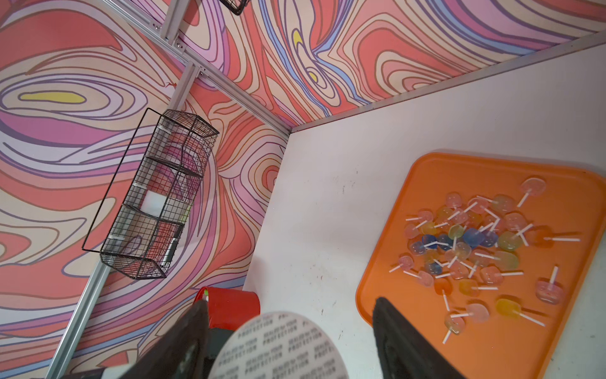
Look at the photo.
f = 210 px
Q: If x were measured leftward from the right edge, which of the orange tray at [426, 177] and the image centre would have the higher x, the object or the centre?
1) the object 2) the centre
A: 2) the centre
Q: Suppose the photo fades out column by column, beginning on the left. Is the orange tray at [426, 177] gone before the middle of the picture?
1) yes 2) no
A: 2) no
